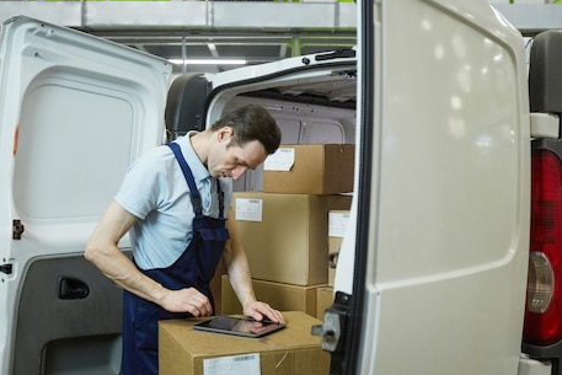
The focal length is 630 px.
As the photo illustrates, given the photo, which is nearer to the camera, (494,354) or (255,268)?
(494,354)

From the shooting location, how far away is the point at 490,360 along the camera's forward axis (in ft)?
5.02

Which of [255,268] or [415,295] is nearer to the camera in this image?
[415,295]

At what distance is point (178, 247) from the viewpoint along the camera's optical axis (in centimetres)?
231

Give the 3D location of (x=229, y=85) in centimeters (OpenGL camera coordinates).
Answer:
(-22, 44, -272)

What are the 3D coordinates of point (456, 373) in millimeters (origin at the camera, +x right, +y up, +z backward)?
(408, -431, -1449)

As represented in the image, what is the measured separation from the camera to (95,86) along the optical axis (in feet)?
8.59

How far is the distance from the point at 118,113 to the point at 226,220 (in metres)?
0.68

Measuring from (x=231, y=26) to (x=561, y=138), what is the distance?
587 centimetres

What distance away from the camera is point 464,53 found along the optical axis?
1.46 metres

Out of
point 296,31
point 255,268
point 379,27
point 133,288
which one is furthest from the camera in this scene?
point 296,31

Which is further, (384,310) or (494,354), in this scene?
(494,354)

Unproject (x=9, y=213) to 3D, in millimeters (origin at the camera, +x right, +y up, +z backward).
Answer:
(-984, -94, -2274)

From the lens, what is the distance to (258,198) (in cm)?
289

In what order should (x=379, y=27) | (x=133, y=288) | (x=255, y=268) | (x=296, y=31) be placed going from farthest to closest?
(x=296, y=31)
(x=255, y=268)
(x=133, y=288)
(x=379, y=27)

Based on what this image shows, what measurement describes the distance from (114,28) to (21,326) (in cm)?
554

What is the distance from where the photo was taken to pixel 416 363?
53.2 inches

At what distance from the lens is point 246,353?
1.81 m

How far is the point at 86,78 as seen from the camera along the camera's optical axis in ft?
8.44

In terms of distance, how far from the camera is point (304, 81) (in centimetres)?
257

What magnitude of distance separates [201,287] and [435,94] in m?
1.37

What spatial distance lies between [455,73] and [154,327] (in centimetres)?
142

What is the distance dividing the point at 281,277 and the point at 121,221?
0.87 metres
